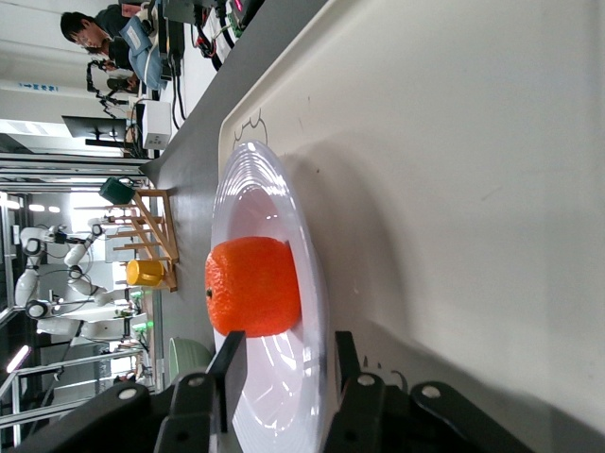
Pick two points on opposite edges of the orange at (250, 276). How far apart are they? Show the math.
True span ≈ 6.0 cm
Edges: (246, 236), (257, 337)
Span in pixels = √((257 − 246)² + (337 − 236)²) = 102 px
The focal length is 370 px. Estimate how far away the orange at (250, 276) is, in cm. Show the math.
Distance = focal length × true span ÷ span in pixels = 370 × 6.0 ÷ 102 = 21.8 cm
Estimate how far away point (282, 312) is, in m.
0.214
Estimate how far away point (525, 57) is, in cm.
10.2
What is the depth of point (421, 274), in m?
0.141
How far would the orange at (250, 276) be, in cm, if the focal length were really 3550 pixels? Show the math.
Distance = focal length × true span ÷ span in pixels = 3550 × 6.0 ÷ 102 = 208.8 cm
